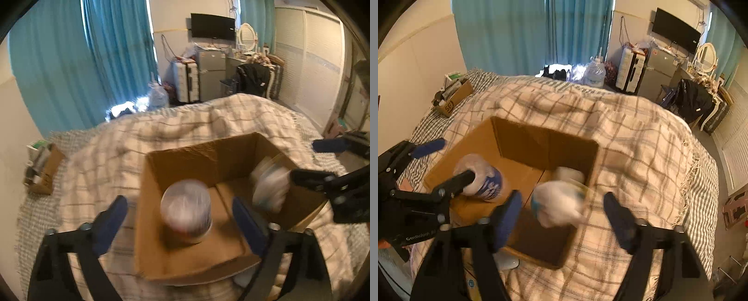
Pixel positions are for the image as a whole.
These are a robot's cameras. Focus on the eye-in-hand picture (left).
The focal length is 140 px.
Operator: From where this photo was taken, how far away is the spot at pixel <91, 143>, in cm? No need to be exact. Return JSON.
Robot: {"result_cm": 38}
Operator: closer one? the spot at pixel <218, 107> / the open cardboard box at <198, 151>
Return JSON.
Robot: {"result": "open cardboard box at <198, 151>"}
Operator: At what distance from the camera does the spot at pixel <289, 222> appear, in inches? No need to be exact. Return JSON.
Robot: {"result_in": 6}
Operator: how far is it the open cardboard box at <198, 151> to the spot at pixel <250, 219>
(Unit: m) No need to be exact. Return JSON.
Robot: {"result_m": 0.17}
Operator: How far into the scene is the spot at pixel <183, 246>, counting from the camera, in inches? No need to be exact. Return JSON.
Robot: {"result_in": 8}
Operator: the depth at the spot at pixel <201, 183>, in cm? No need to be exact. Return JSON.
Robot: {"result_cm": 28}
